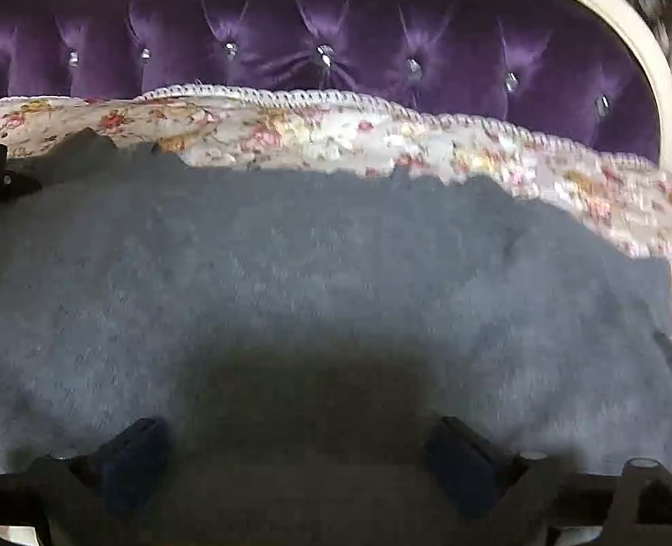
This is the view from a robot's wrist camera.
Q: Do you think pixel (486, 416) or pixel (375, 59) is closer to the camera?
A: pixel (486, 416)
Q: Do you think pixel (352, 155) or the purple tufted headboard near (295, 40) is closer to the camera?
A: pixel (352, 155)
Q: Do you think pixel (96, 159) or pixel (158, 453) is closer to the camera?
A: pixel (158, 453)
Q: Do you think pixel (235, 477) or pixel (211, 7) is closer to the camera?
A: pixel (235, 477)
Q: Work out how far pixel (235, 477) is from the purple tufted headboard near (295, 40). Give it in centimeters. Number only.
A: 41.6
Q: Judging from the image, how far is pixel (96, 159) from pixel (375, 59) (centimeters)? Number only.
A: 27.1
